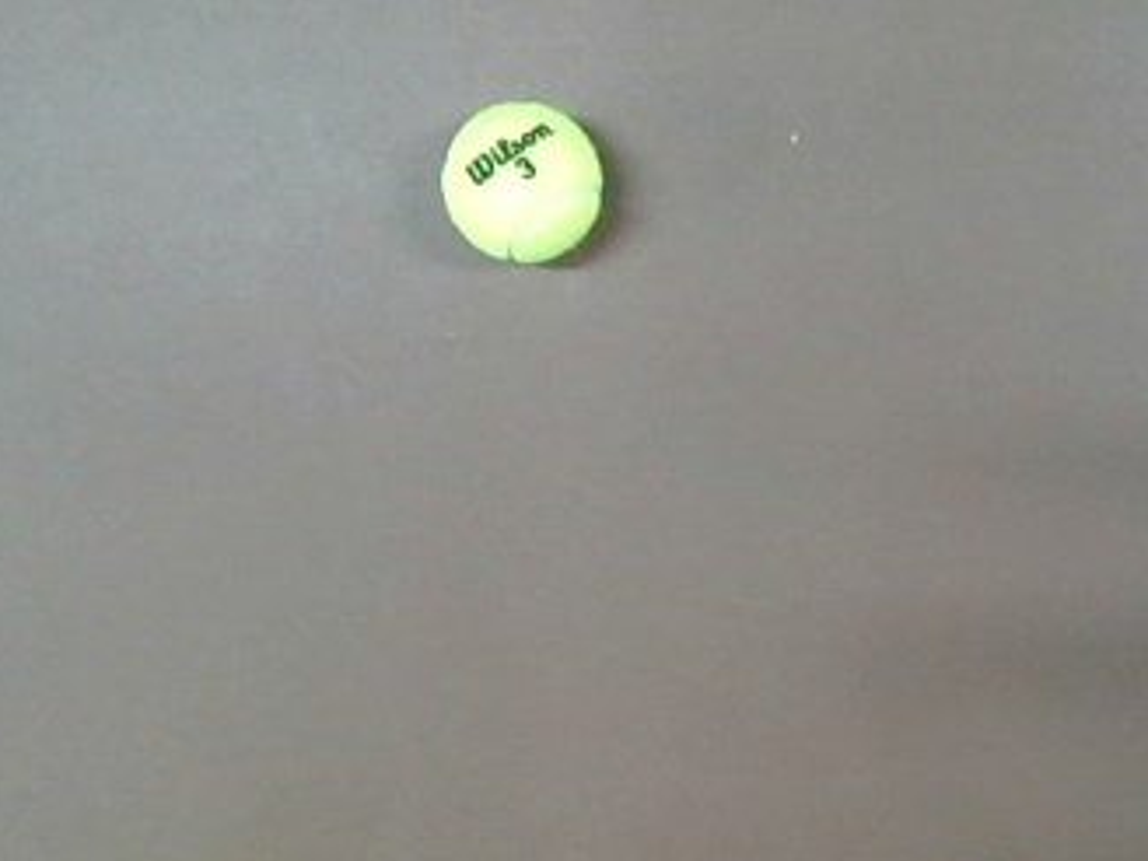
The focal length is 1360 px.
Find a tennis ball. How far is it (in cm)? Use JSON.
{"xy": [526, 183], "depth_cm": 56.9}
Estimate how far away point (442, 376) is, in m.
0.643
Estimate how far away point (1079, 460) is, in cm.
64.4
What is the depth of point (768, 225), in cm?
62.7
